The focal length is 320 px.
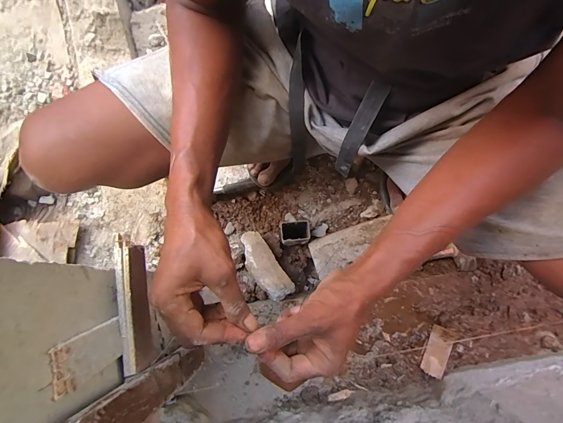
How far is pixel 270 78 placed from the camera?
0.411 metres

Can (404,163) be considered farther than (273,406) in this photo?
No

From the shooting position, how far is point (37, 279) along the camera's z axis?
249 mm

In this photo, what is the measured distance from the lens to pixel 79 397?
0.255 m

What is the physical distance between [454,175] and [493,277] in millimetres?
451

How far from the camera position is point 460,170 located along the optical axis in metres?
0.313

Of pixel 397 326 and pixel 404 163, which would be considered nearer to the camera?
pixel 404 163

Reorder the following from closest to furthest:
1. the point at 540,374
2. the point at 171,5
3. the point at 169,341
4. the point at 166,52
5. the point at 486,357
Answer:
the point at 171,5 < the point at 166,52 < the point at 169,341 < the point at 540,374 < the point at 486,357

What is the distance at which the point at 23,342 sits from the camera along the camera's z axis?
0.219 m

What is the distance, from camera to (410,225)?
32.4 centimetres

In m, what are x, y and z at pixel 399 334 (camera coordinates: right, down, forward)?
(0.237, 0.246, 0.632)

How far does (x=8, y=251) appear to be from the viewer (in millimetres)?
626

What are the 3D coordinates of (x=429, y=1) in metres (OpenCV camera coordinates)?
(0.098, -0.139, 0.209)

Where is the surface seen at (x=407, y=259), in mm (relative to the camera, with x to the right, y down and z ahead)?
(128, 48, 319)

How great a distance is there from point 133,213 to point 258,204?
0.274m

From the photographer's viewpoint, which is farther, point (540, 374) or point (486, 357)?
point (486, 357)

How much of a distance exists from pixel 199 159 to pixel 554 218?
372 millimetres

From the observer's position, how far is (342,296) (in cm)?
31.1

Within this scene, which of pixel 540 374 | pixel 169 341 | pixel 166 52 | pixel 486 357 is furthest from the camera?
pixel 486 357

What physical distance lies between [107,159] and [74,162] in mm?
33

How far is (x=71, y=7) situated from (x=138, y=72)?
0.624m

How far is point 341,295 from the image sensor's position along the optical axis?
31.1 centimetres

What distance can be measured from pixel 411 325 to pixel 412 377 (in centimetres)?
9.4
